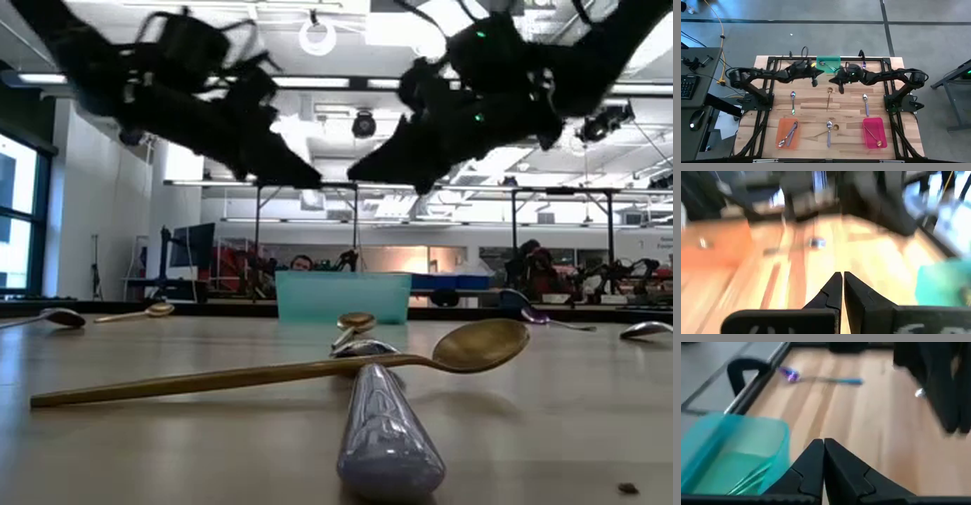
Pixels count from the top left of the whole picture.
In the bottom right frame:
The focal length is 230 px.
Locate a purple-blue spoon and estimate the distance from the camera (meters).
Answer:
[821, 380], 0.464 meters

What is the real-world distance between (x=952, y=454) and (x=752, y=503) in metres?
0.332

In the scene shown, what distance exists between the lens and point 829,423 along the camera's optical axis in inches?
14.58

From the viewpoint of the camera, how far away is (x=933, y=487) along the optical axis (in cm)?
28.2

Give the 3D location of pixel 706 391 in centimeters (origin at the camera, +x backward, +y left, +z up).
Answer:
(-214.3, 117.9, 30.9)

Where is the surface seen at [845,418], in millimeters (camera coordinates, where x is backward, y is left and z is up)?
(-377, -30, 8)

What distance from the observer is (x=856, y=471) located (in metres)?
0.074

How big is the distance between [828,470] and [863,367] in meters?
0.433

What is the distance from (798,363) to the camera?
0.524 m

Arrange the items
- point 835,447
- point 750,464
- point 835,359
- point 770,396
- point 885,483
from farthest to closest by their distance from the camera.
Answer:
1. point 835,359
2. point 770,396
3. point 750,464
4. point 835,447
5. point 885,483

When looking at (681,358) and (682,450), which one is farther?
(681,358)

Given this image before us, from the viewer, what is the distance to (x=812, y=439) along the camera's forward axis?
0.347 metres

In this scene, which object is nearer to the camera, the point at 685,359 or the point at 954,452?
the point at 954,452

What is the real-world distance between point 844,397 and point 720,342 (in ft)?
10.346

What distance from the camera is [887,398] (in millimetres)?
409

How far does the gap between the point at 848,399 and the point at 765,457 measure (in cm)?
17.9

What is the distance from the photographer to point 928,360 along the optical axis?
0.135 metres

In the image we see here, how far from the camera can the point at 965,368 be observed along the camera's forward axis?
5.03 inches
